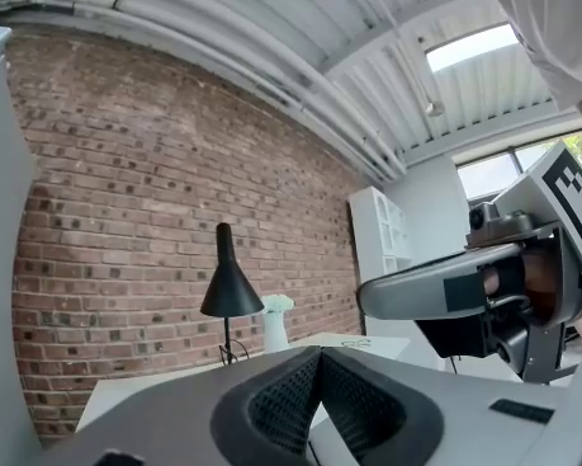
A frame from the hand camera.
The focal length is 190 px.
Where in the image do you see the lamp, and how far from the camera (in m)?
(230, 288), 0.40 meters
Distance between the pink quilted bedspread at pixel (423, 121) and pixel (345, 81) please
not in view
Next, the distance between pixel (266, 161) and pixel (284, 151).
0.25 meters
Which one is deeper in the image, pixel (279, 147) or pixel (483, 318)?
pixel (279, 147)
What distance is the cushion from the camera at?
not in this picture
